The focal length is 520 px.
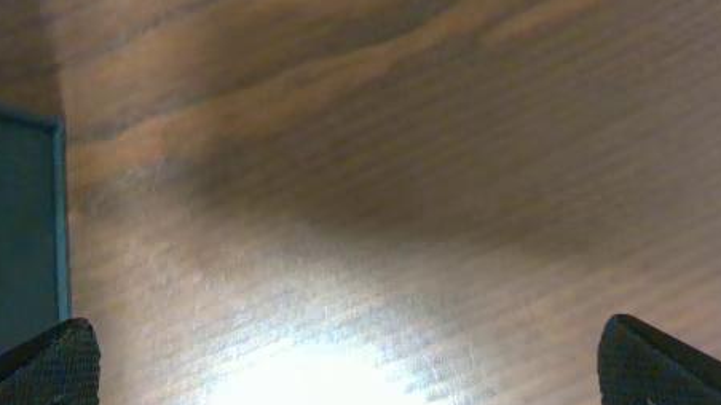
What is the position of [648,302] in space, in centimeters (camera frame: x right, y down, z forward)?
(8.6, 2.9, 15.9)

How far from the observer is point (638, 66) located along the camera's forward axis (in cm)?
15.8

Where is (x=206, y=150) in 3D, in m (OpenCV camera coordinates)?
(-0.048, -0.016, 0.159)

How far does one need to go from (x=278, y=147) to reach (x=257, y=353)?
0.063 m

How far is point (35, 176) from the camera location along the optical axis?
14.7cm

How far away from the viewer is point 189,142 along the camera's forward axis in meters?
0.159

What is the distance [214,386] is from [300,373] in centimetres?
2.7

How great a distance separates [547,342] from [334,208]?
7.5cm

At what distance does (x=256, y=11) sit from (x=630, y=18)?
0.116 meters

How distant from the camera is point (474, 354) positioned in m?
0.159

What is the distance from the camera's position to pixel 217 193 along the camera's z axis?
15.9 centimetres

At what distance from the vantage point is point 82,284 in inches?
6.28

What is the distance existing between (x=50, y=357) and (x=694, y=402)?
0.095 m

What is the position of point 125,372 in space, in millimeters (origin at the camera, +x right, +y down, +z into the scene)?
(-73, 52, 160)

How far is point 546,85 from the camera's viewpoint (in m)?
0.158

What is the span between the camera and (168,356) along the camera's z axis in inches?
6.29

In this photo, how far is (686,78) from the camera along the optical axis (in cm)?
15.8
